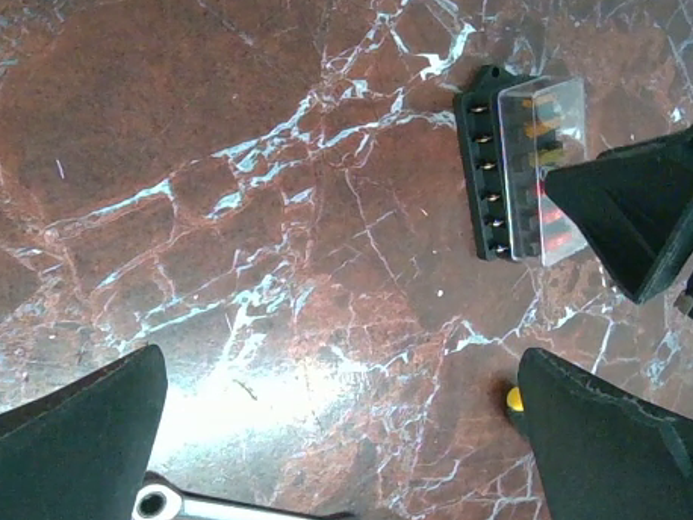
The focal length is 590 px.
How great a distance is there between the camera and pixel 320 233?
283 millimetres

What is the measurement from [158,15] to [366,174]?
0.116 m

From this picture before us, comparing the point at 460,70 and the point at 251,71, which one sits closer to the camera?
the point at 251,71

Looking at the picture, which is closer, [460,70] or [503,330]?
[460,70]

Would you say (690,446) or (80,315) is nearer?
(690,446)

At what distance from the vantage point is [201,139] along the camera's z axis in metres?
0.245

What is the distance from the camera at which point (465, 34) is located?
0.307 m

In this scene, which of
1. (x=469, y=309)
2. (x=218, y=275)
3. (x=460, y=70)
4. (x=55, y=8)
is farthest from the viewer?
(x=469, y=309)

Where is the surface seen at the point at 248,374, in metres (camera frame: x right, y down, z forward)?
(-0.046, 0.054, 0.276)

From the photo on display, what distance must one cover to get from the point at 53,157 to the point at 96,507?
15.1 centimetres

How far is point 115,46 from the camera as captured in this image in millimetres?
222

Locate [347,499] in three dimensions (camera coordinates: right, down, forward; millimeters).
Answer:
(0, 132, 322)

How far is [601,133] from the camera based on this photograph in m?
0.379

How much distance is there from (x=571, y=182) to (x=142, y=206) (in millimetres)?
190

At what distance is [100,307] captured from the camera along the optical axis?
23.6cm

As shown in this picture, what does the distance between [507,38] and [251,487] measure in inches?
10.65

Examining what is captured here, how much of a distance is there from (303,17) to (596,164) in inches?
5.63

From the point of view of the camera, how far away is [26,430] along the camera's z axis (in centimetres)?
9.0

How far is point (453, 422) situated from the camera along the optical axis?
355 millimetres

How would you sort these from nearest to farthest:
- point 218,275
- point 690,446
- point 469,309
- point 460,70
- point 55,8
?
point 690,446 → point 55,8 → point 218,275 → point 460,70 → point 469,309

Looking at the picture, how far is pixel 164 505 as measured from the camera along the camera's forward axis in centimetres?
25.8

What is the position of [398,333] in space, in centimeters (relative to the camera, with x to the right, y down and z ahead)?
(2.8, 4.0, 32.0)

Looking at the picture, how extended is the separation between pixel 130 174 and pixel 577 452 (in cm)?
19.0
